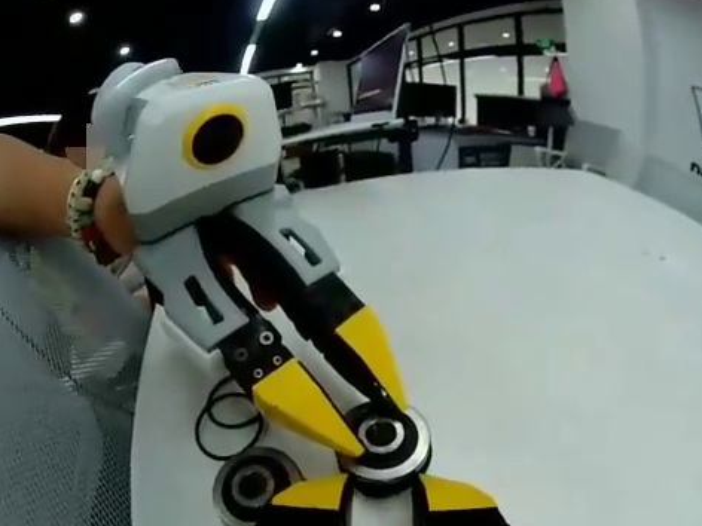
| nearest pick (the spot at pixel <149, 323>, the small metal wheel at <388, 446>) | small metal wheel at <388, 446> |
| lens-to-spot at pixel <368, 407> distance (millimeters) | 130 |
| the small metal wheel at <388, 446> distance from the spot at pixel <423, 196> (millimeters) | 425 |
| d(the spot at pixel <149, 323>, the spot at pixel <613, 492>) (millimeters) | 380 |
